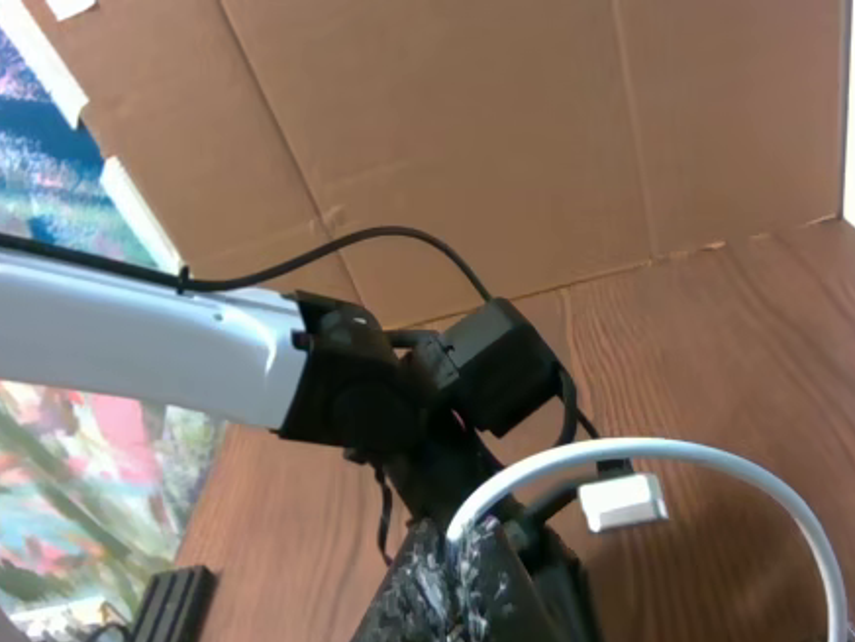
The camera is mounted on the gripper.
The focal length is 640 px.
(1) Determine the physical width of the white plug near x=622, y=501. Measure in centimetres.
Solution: About 2.4 centimetres
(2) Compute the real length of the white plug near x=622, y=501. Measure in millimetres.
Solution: About 41 millimetres
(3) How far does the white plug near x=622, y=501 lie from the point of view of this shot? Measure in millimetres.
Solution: About 334 millimetres
